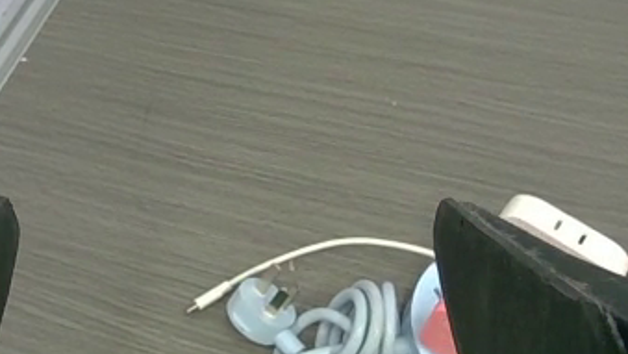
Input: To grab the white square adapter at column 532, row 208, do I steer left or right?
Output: right
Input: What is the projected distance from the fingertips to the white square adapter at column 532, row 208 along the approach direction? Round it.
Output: 12 cm
